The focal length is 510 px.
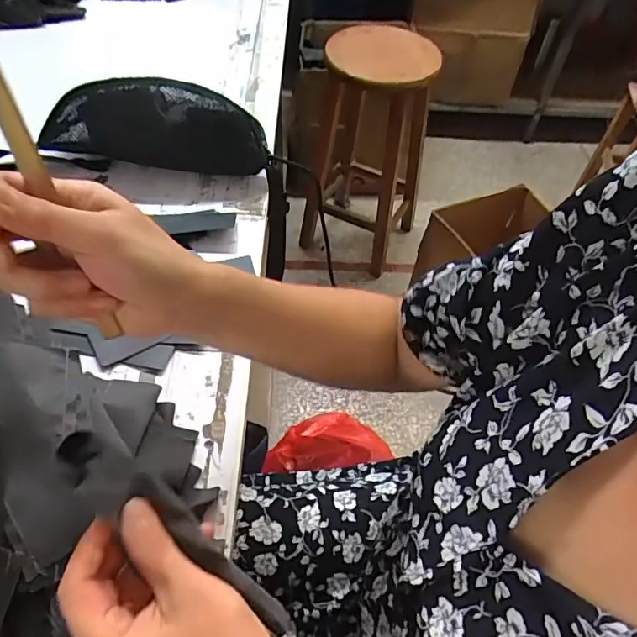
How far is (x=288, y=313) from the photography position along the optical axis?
14.29 inches

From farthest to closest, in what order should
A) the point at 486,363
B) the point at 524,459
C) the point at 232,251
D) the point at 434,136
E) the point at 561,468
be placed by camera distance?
the point at 434,136, the point at 232,251, the point at 486,363, the point at 524,459, the point at 561,468

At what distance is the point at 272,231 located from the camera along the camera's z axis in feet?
2.173

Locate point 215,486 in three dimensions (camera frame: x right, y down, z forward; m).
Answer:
(-0.084, 0.137, 0.415)

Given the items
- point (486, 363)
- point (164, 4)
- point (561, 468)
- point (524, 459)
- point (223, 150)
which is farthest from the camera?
point (164, 4)

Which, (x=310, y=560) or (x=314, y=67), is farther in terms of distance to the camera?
(x=314, y=67)

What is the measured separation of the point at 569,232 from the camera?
29.8 centimetres

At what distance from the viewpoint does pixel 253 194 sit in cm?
64.9

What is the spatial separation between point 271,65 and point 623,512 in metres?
0.811

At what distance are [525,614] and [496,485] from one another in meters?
0.065

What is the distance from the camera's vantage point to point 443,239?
143.8 cm

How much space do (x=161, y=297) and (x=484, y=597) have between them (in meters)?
0.246

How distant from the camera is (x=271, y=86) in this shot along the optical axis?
82.4 cm

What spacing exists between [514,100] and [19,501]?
202.7 centimetres

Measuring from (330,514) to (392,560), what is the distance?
10.9 centimetres

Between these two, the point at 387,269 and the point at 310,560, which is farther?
the point at 387,269

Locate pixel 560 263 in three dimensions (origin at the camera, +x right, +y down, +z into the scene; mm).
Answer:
(141, -32, 298)

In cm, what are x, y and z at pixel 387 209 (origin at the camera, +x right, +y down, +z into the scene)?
(19.9, -31.3, 146.5)

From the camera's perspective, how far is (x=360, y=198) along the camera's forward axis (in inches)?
67.63

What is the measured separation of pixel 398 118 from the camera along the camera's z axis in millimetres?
1238

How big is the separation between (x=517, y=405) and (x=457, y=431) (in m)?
0.055

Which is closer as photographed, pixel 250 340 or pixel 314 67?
pixel 250 340

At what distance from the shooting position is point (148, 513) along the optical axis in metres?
0.287
